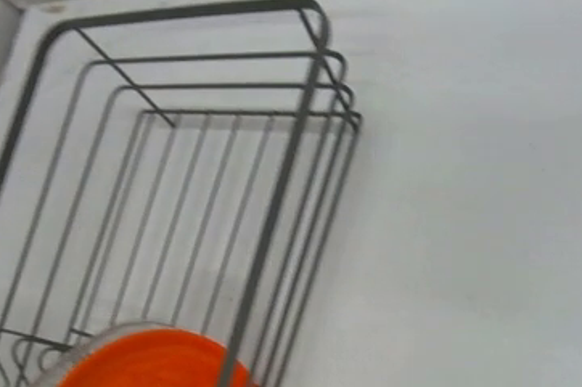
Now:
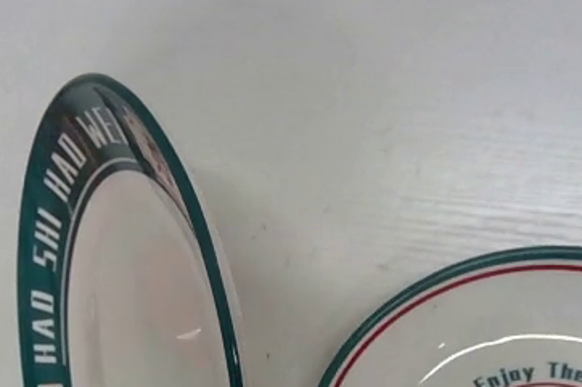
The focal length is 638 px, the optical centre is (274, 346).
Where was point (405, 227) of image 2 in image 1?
out of view
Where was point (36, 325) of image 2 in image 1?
out of view
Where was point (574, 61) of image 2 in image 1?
out of view
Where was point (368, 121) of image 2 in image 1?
out of view
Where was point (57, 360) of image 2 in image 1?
out of view
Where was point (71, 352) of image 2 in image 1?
out of view
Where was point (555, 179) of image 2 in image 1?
out of view
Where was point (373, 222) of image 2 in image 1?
out of view
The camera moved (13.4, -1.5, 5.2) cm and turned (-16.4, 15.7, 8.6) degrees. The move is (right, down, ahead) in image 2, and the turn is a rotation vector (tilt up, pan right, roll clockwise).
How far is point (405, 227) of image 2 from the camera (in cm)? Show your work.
Match in image 1: out of view, so can't triangulate
Depth ≈ 27.0 cm
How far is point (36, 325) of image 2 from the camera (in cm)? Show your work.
Match in image 1: out of view, so can't triangulate
Depth ≈ 25.1 cm
